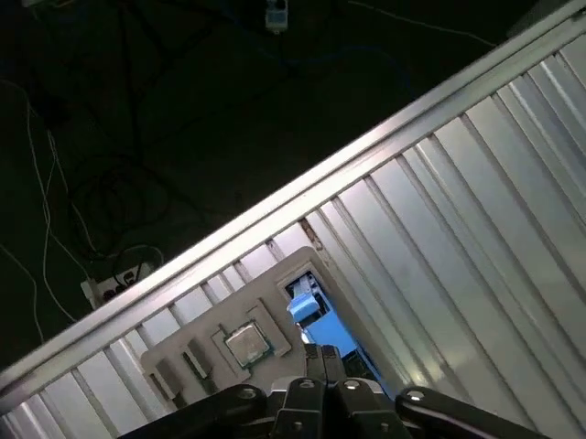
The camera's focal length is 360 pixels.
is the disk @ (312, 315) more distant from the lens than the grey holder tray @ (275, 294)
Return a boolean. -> false
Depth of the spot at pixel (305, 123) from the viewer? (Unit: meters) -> 1.217
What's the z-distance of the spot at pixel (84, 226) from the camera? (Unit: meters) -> 1.213
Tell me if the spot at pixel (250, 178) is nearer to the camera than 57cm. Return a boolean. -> false
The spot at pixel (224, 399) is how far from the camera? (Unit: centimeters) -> 10.5
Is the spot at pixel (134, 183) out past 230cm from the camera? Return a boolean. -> false
